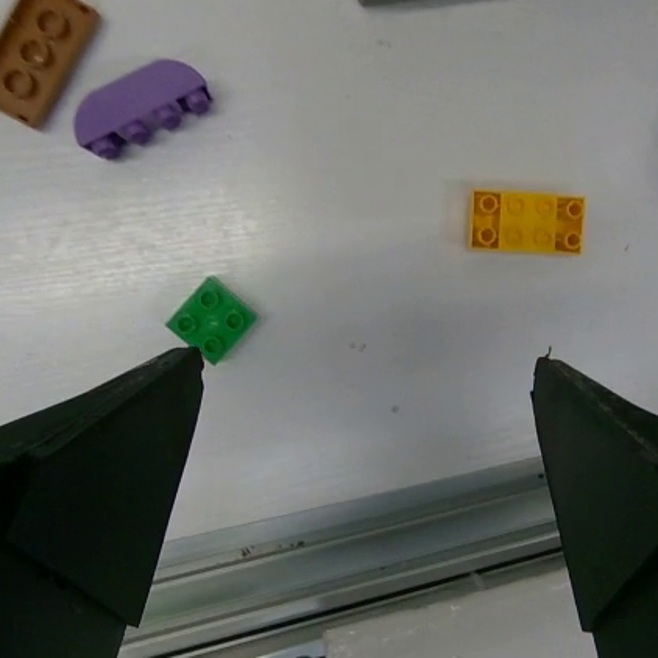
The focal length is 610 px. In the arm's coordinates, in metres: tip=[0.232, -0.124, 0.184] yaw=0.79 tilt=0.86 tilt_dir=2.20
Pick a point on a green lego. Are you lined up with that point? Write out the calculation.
Green lego: at (212, 320)
Going straight down, the gripper lands at: (314, 317)
Error right in the image ≈ -0.050 m
Error up in the image ≈ 0.000 m
Image right, in the arm's axes = (cos(yaw), sin(yaw)) = (cos(0.79), sin(0.79)) = (0.704, 0.710)
Image up, in the arm's axes = (-sin(yaw), cos(yaw)) = (-0.710, 0.704)
Move = error right · image right + error up · image up = -0.050 · (0.704, 0.710) + 0.000 · (-0.710, 0.704) = (-0.035, -0.035) m
New position = tip + move = (0.232, -0.124) + (-0.035, -0.035) = (0.197, -0.159) m
Distance to move = √((-0.035)² + (-0.035)²) = 0.049 m
Lined up (within 0.02 m)? 0.049 ≥ 0.02, so no
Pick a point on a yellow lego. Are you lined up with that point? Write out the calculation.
Yellow lego: at (526, 220)
Going straight down, the gripper lands at: (314, 317)
Error right in the image ≈ 0.109 m
Error up in the image ≈ 0.052 m
Image right, in the arm's axes = (cos(yaw), sin(yaw)) = (cos(0.79), sin(0.79)) = (0.704, 0.710)
Image up, in the arm's axes = (-sin(yaw), cos(yaw)) = (-0.710, 0.704)
Move = error right · image right + error up · image up = 0.109 · (0.704, 0.710) + 0.052 · (-0.710, 0.704) = (0.040, 0.114) m
New position = tip + move = (0.232, -0.124) + (0.040, 0.114) = (0.272, -0.010) m
Distance to move = √(0.040² + 0.114²) = 0.121 m
Lined up (within 0.02 m)? 0.121 ≥ 0.02, so no
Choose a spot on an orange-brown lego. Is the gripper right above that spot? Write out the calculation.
Orange-brown lego: at (33, 28)
Going straight down, the gripper lands at: (314, 317)
Error right in the image ≈ -0.133 m
Error up in the image ≈ 0.136 m
Image right, in the arm's axes = (cos(yaw), sin(yaw)) = (cos(0.79), sin(0.79)) = (0.704, 0.710)
Image up, in the arm's axes = (-sin(yaw), cos(yaw)) = (-0.710, 0.704)
Move = error right · image right + error up · image up = -0.133 · (0.704, 0.710) + 0.136 · (-0.710, 0.704) = (-0.190, 0.001) m
New position = tip + move = (0.232, -0.124) + (-0.190, 0.001) = (0.042, -0.123) m
Distance to move = √((-0.190)² + 0.001²) = 0.190 m
Lined up (within 0.02 m)? 0.190 ≥ 0.02, so no
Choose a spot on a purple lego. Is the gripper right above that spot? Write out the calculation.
Purple lego: at (139, 106)
Going straight down, the gripper lands at: (314, 317)
Error right in the image ≈ -0.082 m
Error up in the image ≈ 0.097 m
Image right, in the arm's axes = (cos(yaw), sin(yaw)) = (cos(0.79), sin(0.79)) = (0.704, 0.710)
Image up, in the arm's axes = (-sin(yaw), cos(yaw)) = (-0.710, 0.704)
Move = error right · image right + error up · image up = -0.082 · (0.704, 0.710) + 0.097 · (-0.710, 0.704) = (-0.127, 0.010) m
New position = tip + move = (0.232, -0.124) + (-0.127, 0.010) = (0.105, -0.114) m
Distance to move = √((-0.127)² + 0.010²) = 0.127 m
Lined up (within 0.02 m)? 0.127 ≥ 0.02, so no
